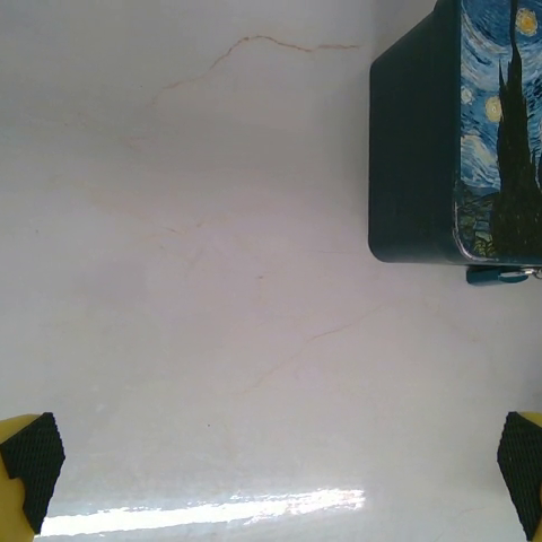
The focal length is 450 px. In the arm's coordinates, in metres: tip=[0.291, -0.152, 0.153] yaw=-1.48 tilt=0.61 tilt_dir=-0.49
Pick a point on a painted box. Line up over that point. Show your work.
Painted box: at (500, 119)
Going straight down, the gripper lands at: (177, 355)
Gap right in the picture: about 0.131 m
Gap up in the picture: about 0.108 m
Picture right, in the arm's axes = (cos(yaw), sin(yaw)) = (cos(-1.48), sin(-1.48)) = (0.091, -0.996)
Picture up, in the arm's axes = (-sin(yaw), cos(yaw)) = (0.996, 0.091)
Move = gap right * picture right + gap up * picture up = 0.131 * (0.091, -0.996) + 0.108 * (0.996, 0.091) = (0.119, -0.121) m
New position = tip + move = (0.291, -0.152) + (0.119, -0.121) = (0.410, -0.273) m
Distance to move = sqrt(0.119^2 + (-0.121)^2) = 0.170 m
Lined up before the move (within 0.02 m)? 0.170 >= 0.02, so no
